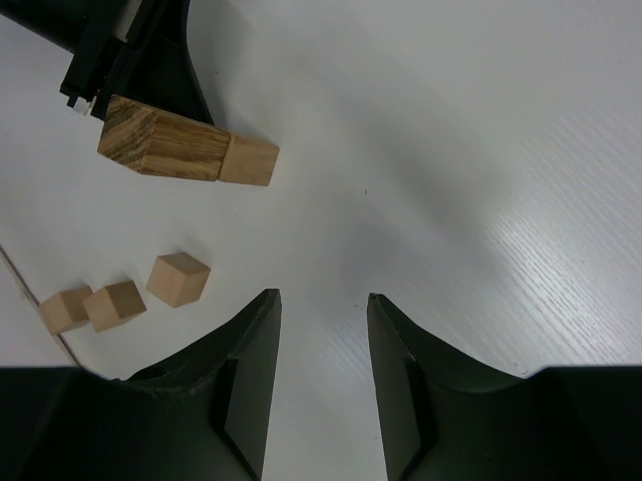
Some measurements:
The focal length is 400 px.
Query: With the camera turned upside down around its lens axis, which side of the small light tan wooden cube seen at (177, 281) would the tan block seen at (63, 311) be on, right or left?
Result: right
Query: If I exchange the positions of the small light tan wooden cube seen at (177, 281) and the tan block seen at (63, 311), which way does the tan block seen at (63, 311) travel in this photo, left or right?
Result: right
